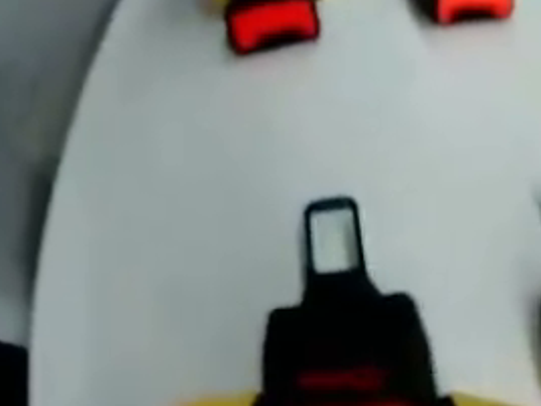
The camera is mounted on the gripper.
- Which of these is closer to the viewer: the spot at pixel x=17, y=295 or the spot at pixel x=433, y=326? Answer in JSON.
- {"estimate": "spot at pixel x=433, y=326"}
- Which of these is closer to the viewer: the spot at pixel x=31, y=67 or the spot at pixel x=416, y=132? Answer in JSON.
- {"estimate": "spot at pixel x=416, y=132"}
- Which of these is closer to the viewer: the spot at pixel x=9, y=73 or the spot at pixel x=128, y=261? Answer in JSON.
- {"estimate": "spot at pixel x=128, y=261"}
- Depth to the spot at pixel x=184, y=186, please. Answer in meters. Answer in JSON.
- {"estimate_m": 0.193}
